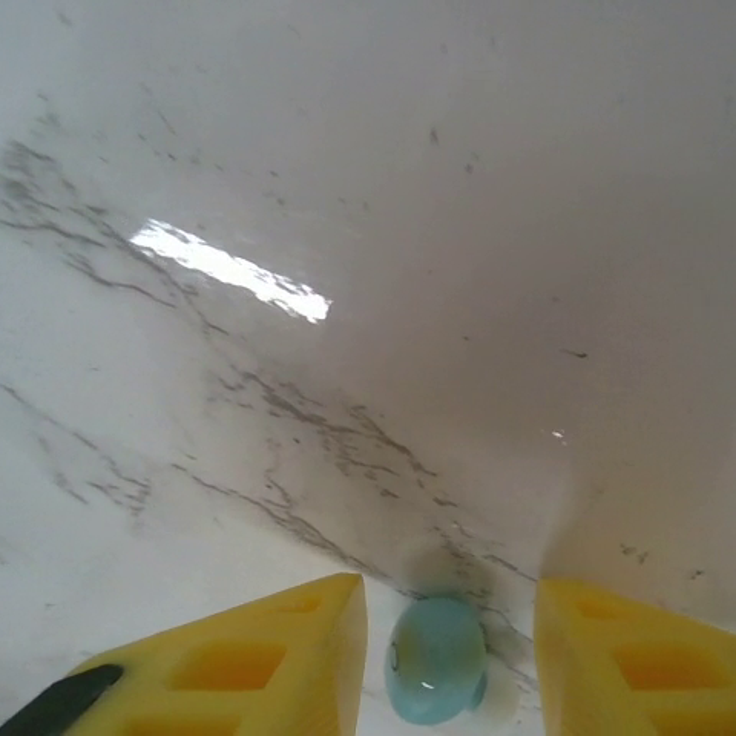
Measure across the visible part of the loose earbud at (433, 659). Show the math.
Physical size ≈ 1.5 cm
Opposite edges: (389, 663), (487, 655)
Apparent size = √((487 − 389)² + (663 − 655)²) = 98 px
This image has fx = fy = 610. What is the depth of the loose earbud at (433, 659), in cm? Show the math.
Depth = focal length × physical size ÷ apparent size = 610 × 1.5 ÷ 98 = 9.3 cm
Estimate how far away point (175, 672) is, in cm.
6.4
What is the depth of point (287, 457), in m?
0.088
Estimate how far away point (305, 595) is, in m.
0.082
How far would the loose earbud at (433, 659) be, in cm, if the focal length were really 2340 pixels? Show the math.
Depth = focal length × physical size ÷ apparent size = 2340 × 1.5 ÷ 98 = 35.8 cm
